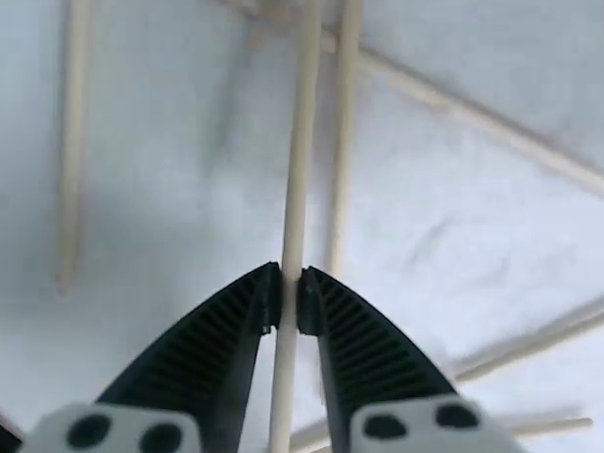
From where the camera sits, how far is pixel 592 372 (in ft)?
0.57

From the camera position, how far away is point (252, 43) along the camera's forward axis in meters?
0.14

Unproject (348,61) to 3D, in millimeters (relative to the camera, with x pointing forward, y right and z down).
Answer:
(145, 15, -54)

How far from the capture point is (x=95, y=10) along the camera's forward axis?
0.463 feet

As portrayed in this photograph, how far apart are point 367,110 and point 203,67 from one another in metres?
0.06

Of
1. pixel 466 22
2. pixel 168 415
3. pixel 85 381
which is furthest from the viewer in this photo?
pixel 85 381

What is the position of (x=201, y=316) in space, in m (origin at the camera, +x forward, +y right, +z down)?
(0.108, -0.024, 0.022)

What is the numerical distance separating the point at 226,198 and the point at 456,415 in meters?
0.10

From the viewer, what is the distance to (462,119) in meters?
0.15

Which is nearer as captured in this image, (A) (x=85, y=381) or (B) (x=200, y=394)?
(B) (x=200, y=394)

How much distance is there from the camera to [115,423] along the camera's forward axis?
75 mm

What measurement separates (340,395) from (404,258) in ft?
0.27

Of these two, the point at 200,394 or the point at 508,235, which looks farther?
the point at 508,235

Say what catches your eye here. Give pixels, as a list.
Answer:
- single chopstick (302,166)

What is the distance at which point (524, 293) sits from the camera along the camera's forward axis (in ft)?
0.54

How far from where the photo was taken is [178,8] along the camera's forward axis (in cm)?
14.1

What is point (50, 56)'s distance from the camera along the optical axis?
14.4 cm

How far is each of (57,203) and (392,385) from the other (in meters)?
0.13
